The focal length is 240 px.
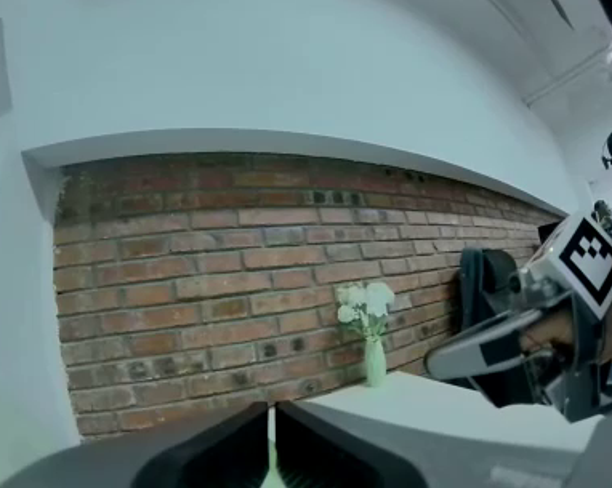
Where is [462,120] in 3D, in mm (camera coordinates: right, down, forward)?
(751, -596, 1051)

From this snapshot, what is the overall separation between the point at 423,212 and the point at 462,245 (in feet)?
0.876

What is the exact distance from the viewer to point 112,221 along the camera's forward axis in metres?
0.479

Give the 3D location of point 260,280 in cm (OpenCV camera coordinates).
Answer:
(-11.4, 9.2, 59.5)

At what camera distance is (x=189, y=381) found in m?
0.454

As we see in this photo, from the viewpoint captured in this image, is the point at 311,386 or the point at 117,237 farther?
the point at 311,386

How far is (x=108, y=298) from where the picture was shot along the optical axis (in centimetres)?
42.8

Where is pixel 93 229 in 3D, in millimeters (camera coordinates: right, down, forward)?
(-505, -52, 453)

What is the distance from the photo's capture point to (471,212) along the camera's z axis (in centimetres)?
112.3

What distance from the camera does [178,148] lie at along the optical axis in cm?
52.6

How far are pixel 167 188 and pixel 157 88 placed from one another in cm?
24.5

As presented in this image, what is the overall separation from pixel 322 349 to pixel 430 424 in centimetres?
32.1

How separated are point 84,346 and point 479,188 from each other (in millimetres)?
1771

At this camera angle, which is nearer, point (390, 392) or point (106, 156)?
point (106, 156)

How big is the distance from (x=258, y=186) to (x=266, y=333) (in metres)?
0.400

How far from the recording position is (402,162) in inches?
32.92

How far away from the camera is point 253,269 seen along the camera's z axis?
1.959 feet

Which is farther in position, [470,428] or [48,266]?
[48,266]

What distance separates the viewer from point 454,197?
1.074 metres

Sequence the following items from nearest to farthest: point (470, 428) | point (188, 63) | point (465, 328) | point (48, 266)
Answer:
point (470, 428), point (48, 266), point (188, 63), point (465, 328)

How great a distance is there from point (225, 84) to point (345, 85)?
14.98 inches

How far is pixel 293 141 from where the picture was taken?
2.032ft

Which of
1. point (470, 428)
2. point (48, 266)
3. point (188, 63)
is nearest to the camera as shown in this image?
point (470, 428)
